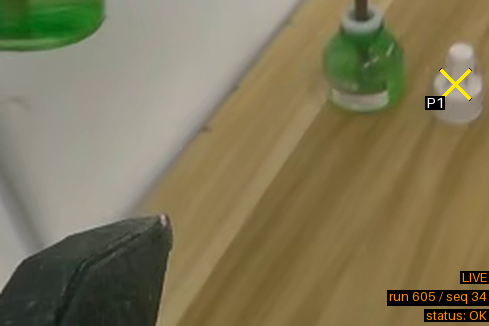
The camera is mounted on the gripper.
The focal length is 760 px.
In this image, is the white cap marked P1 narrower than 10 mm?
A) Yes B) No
B)
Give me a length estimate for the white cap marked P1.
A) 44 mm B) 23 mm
A)
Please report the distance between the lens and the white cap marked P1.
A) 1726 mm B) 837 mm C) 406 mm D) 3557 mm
C)
